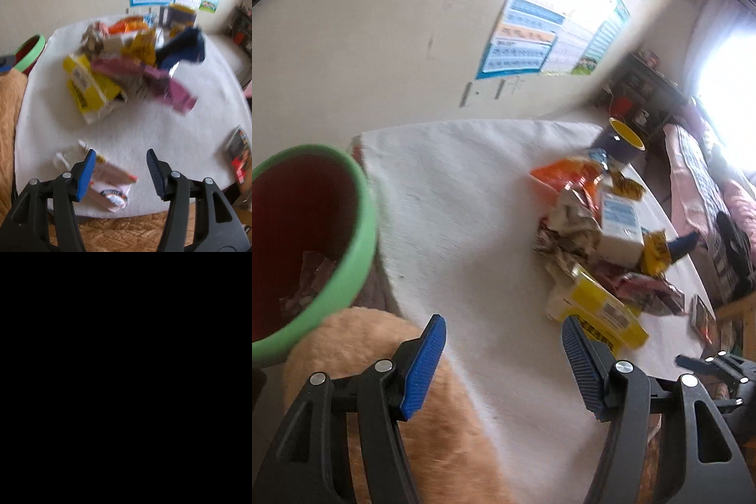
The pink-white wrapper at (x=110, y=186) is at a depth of 132 millimeters.
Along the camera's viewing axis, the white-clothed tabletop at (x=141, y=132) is 161 millimeters out.
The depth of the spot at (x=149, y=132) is 161 millimeters.
